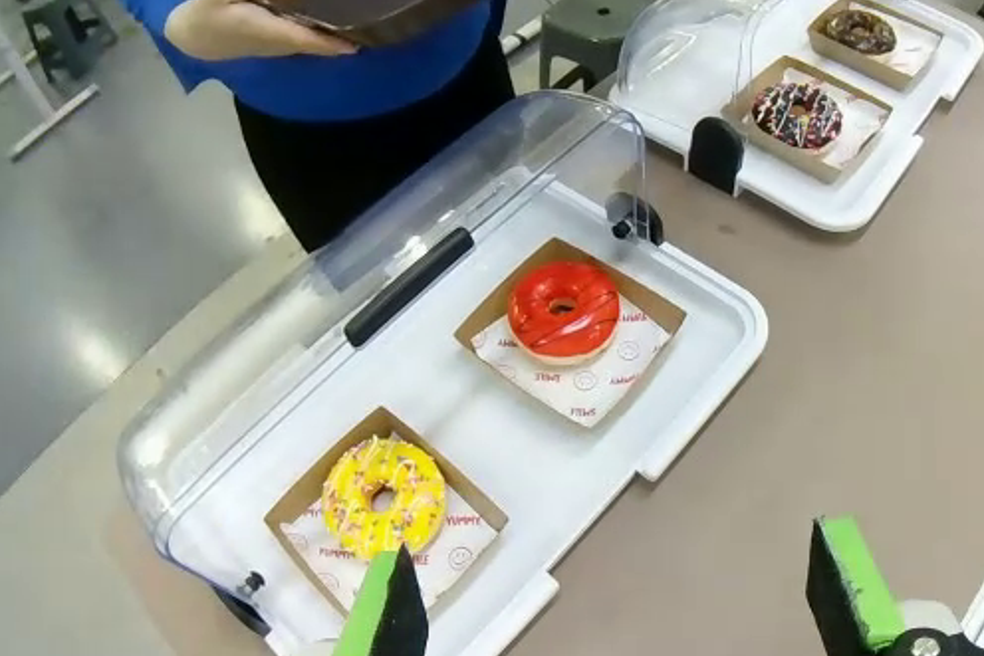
Question: Could you tell me how far apart the reddish donut near (562, 306) and the yellow donut near (377, 464) really are? In inches, please.
Answer: 7.6

Question: Would the reddish donut near (562, 306) go between two walls 5.2 in apart?
Answer: yep

Question: What is the distance between the camera and the reddish donut near (562, 306)? In inches, please.
Answer: 22.8

Question: Need depth of the yellow donut near (377, 464) from the camera. In inches, please.
Answer: 20.0

